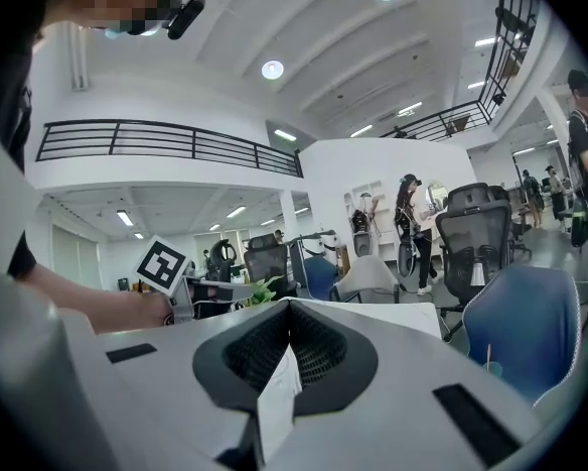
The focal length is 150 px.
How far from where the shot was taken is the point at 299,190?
159.34 inches

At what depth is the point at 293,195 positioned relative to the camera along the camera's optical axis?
4324 millimetres

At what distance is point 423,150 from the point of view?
7.169 feet

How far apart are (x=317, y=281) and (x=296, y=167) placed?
3768mm

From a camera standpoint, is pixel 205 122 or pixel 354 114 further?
pixel 354 114

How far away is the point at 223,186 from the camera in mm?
2661

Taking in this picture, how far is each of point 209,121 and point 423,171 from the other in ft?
15.170

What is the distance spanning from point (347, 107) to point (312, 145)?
10.127 ft

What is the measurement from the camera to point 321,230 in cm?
370.6

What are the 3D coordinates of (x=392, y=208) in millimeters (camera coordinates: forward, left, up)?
(2677, -1940, 522)

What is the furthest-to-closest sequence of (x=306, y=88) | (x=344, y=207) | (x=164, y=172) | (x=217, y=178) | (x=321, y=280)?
(x=306, y=88), (x=344, y=207), (x=217, y=178), (x=164, y=172), (x=321, y=280)

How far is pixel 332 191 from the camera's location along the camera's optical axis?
359.1 cm

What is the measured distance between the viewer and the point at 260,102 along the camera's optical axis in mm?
3591

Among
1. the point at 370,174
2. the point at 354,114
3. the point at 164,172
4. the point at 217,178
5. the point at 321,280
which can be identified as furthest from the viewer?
the point at 354,114

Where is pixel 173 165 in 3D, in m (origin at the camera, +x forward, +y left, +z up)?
(1.935, 1.950, 1.106)

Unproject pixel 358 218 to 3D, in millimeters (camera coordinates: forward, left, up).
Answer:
(2453, -1101, 285)

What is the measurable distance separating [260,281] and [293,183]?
367.4 centimetres

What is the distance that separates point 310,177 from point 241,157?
192.1cm

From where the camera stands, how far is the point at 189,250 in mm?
5748

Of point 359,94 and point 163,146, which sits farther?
point 359,94

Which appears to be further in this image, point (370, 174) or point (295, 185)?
point (295, 185)

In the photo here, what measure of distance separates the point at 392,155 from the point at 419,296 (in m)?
2.656

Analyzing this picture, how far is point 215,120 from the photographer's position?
2.780m
